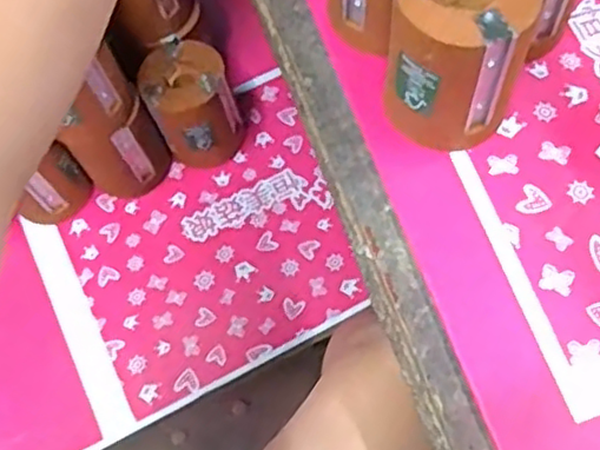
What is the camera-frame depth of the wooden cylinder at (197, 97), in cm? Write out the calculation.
Edges: (169, 42), (212, 168)
Physical size across the line of sight ≈ 12.6 cm
Apparent size = √((212 − 169)² + (168 − 42)²) = 133 px
Focal length ≈ 720 px
Depth = focal length × physical size ÷ apparent size = 720 × 12.6 ÷ 133 = 68.2 cm
